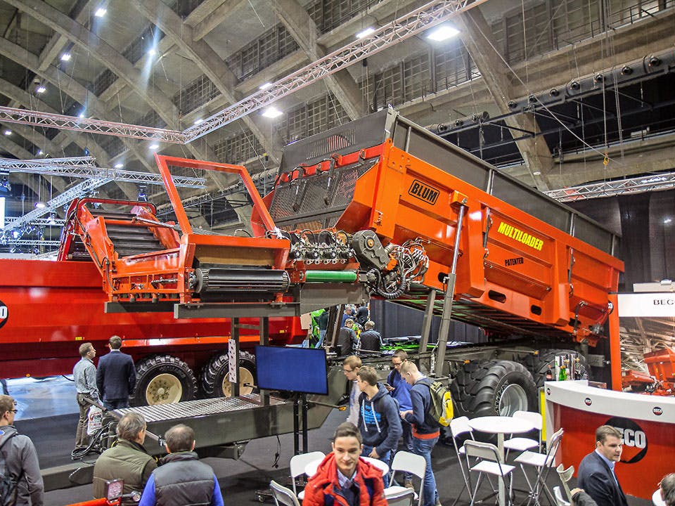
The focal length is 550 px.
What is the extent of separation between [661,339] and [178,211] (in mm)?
6582

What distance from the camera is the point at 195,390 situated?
8.74 meters

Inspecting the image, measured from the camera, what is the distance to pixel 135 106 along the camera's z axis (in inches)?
934

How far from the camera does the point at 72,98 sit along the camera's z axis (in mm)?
24800

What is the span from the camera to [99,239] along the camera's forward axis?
705 cm

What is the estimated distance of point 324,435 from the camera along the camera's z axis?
7.81 meters

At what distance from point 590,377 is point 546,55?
6.88 m

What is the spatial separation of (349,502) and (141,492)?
1278 millimetres

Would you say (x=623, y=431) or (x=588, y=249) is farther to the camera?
(x=588, y=249)

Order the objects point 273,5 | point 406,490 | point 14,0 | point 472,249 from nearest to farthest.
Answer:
1. point 406,490
2. point 472,249
3. point 273,5
4. point 14,0

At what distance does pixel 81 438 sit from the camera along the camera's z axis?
271 inches

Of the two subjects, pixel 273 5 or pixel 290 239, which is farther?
pixel 273 5

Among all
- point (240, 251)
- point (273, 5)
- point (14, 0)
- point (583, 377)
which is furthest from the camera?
point (14, 0)

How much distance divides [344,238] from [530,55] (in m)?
9.39

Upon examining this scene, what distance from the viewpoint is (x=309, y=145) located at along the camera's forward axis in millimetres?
6793

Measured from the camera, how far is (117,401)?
6.71 meters

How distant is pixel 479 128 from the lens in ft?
38.4

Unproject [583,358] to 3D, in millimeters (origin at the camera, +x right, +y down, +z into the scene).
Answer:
(3818, 1645, 8610)

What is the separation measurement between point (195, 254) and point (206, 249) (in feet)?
0.36

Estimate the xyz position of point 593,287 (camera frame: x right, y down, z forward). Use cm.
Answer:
(395, 54, 856)

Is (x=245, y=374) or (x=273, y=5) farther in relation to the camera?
(x=273, y=5)

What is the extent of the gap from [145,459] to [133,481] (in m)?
0.13

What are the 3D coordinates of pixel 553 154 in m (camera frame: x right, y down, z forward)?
(5.36, -2.46, 13.77)
